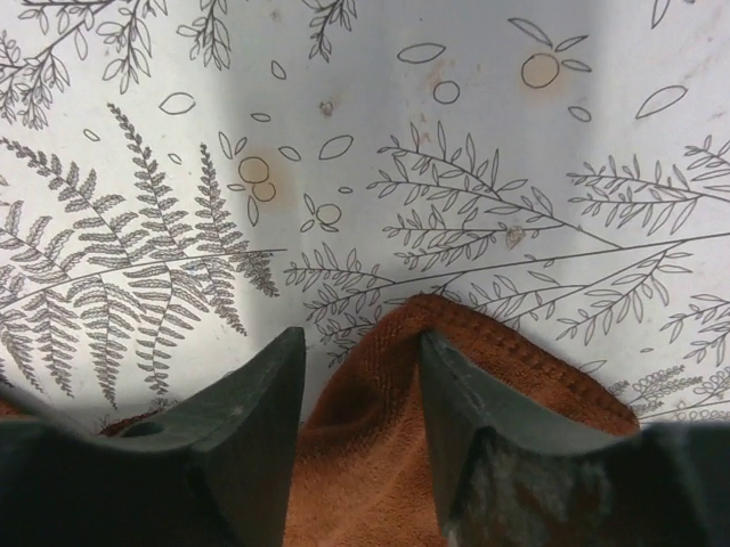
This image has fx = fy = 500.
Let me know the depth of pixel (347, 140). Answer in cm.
I'd say 13.3cm.
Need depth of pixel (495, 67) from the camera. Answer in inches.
It's 4.7in away.
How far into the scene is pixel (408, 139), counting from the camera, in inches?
That's 5.1in.
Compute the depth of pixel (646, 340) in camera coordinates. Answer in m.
The depth is 0.143m.
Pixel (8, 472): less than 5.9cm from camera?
yes
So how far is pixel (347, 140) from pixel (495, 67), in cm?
Best guess: 4.1cm.
